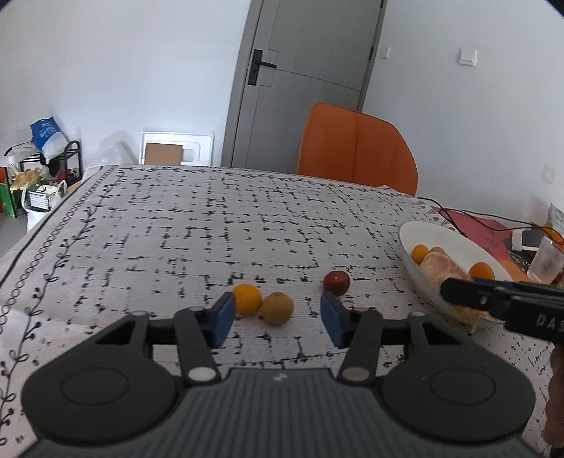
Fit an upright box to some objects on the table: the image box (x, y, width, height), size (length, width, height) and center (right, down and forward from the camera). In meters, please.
1. brown round fruit: [261, 292, 33, 34], [0.023, 0.016, 0.020], [-0.004, 0.063, 0.194] m

